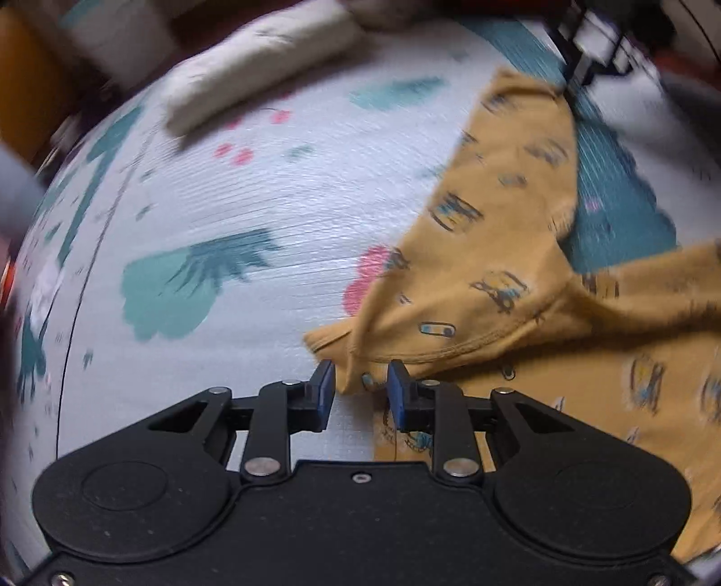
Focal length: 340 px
the surface at x=453, y=46 depth value (inches): 12
the surface at x=380, y=422 depth from viewpoint (inches): 7
the surface at x=122, y=282 camera range (inches): 12
depth at the surface at x=355, y=286 (inches): 8
range to the surface at x=579, y=254 (inches): 7
depth reading for the surface at x=443, y=264 (inches): 7
the surface at x=122, y=282 to the surface at x=453, y=46 straight line (inches): 19
the surface at x=551, y=342 depth (from camera) (inches): 6
